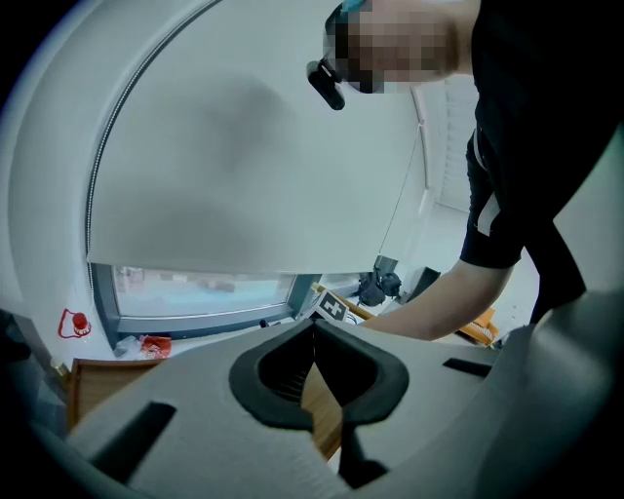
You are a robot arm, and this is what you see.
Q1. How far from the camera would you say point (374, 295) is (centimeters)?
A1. Roughly 150.5 cm

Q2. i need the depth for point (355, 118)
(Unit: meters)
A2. Roughly 0.535 m

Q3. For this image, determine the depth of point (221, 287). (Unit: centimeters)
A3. Roughly 80.0 cm

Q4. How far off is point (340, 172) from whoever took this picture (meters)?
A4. Roughly 0.603 m

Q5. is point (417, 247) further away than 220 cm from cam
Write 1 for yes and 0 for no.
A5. 1

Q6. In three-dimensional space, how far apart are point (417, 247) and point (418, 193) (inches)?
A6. Roughly 61.2 in

